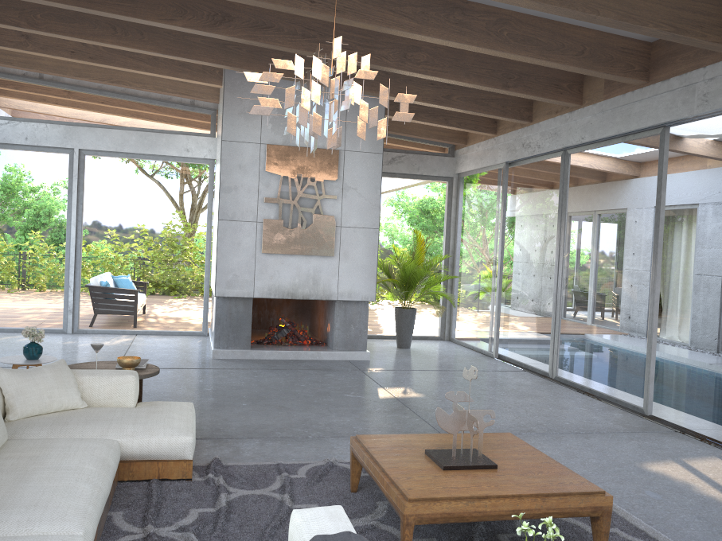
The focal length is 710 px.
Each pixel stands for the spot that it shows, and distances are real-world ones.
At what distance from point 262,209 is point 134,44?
2.36m

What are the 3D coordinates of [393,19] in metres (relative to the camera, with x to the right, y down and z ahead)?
(0.28, -2.14, 6.01)

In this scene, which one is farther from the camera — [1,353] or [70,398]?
[1,353]

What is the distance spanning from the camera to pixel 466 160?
36.4ft

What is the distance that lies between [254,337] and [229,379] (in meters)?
2.56

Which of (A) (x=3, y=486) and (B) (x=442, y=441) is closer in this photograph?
(A) (x=3, y=486)

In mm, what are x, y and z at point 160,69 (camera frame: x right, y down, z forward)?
(-2516, -2522, 8857)

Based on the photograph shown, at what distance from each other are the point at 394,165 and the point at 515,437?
7.48m

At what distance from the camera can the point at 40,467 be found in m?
3.43

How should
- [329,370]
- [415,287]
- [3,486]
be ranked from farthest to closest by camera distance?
[415,287], [329,370], [3,486]

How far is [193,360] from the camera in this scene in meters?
8.55

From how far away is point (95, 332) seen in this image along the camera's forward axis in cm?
1037

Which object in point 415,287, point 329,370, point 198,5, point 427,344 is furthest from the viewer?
point 427,344

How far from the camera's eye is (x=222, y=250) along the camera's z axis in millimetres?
8667

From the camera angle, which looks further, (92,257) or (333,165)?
(92,257)

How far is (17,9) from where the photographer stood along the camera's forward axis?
7471mm

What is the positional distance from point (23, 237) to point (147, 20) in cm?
485

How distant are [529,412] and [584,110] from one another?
11.1 ft

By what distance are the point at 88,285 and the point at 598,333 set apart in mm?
7122

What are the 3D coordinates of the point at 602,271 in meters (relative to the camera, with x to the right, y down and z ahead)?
(2.58, 0.01, 7.51)

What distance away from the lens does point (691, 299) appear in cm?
1226

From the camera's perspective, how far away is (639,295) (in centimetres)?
688

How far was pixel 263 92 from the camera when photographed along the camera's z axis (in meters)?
3.27
